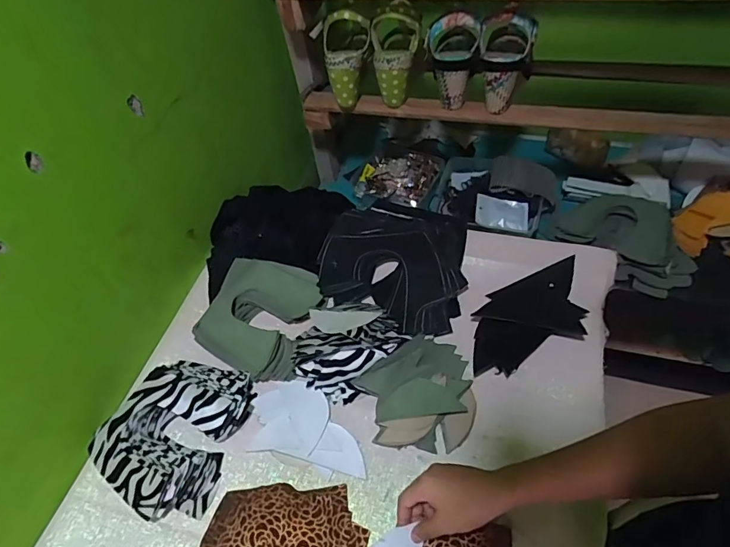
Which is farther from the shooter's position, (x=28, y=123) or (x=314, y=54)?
(x=314, y=54)

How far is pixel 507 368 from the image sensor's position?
0.594 m

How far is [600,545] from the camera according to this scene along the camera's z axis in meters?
0.466

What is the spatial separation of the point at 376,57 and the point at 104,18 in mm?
379

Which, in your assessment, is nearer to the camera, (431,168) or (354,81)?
(354,81)

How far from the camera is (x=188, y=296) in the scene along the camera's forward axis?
72.4cm

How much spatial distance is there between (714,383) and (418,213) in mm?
1091

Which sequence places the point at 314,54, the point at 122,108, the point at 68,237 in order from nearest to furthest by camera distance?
the point at 68,237, the point at 122,108, the point at 314,54

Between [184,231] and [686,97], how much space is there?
902 millimetres

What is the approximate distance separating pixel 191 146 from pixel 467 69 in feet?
1.405

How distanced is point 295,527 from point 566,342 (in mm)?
409

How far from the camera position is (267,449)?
1.819ft

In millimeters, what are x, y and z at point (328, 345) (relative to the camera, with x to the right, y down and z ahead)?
(-47, 94, 597)

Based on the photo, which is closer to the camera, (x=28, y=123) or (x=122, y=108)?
(x=28, y=123)

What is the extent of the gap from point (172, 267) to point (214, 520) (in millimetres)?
345

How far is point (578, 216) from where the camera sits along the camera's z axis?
2.916 ft

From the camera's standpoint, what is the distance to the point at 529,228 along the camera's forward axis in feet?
2.719

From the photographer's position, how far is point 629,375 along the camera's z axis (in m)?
1.331

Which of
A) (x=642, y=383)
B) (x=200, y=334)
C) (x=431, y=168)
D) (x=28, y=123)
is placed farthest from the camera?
(x=642, y=383)

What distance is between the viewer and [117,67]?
538 mm

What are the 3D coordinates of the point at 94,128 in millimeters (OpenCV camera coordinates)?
(-308, -166, 525)

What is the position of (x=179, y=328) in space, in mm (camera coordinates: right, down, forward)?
(-279, 83, 690)

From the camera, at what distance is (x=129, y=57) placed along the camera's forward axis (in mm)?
551
